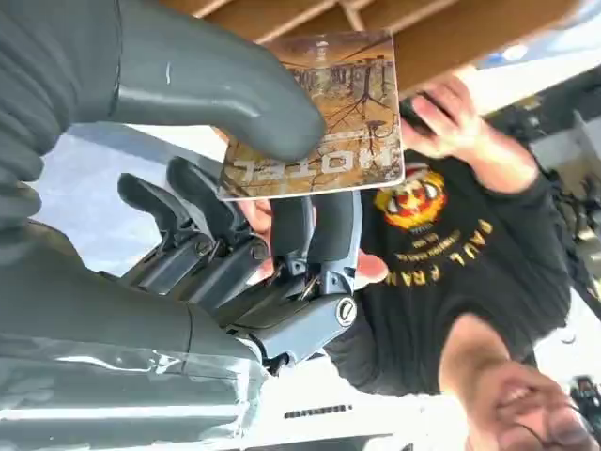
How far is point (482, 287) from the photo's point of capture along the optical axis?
697 mm

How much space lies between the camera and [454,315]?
69.9cm

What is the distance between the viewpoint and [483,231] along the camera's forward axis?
0.723 metres

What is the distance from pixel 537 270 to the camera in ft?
2.261

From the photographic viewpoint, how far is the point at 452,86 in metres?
0.422

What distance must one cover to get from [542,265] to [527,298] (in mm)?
64

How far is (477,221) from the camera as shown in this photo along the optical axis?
0.730 meters

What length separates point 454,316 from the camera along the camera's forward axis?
699mm

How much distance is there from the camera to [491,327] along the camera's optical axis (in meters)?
0.678

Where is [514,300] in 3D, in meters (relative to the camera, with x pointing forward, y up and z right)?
(0.682, -0.129, 0.369)

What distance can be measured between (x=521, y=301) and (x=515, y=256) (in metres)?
0.079

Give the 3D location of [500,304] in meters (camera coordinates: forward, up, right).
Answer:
(0.683, -0.137, 0.346)

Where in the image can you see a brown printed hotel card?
[354, 113]
